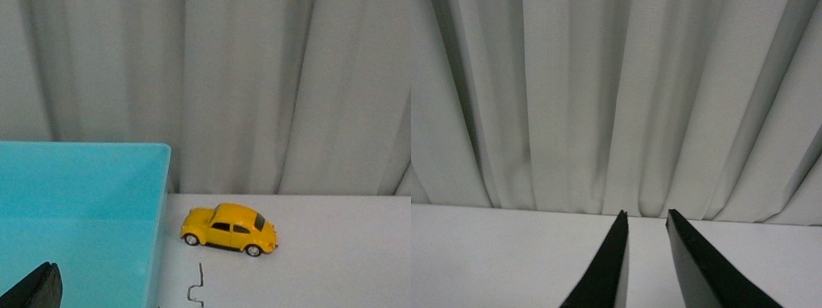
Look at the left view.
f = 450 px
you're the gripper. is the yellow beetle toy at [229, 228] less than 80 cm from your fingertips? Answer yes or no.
Yes.
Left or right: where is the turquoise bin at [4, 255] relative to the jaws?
My answer: left.
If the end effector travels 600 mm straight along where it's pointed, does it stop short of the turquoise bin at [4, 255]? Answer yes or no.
No.
